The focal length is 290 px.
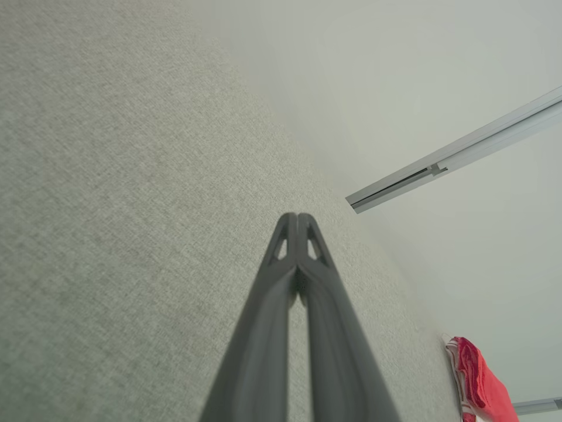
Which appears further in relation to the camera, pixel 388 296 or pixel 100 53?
pixel 388 296

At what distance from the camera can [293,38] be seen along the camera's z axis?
608mm

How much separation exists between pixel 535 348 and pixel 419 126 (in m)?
0.888

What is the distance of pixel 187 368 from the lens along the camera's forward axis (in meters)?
0.154

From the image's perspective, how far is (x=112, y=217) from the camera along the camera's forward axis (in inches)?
6.18

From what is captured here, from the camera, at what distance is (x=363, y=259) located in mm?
373

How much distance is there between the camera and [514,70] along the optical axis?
1.719 ft

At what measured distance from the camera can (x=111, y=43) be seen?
0.694ft

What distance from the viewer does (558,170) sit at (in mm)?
594

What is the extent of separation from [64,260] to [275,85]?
0.630 meters

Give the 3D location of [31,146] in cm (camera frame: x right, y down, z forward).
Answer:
(-12.1, -3.1, 14.3)

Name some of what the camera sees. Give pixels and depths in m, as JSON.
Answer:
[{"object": "garment", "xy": [480, 386], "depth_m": 0.405}]

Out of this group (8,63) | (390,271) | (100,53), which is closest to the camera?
(8,63)

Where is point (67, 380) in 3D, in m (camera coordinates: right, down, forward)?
(-0.085, 0.067, 0.118)

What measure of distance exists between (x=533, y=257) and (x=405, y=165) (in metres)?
0.451

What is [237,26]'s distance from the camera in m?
0.625

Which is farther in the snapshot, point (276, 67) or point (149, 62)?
point (276, 67)

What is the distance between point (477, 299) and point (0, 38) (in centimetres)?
109.5
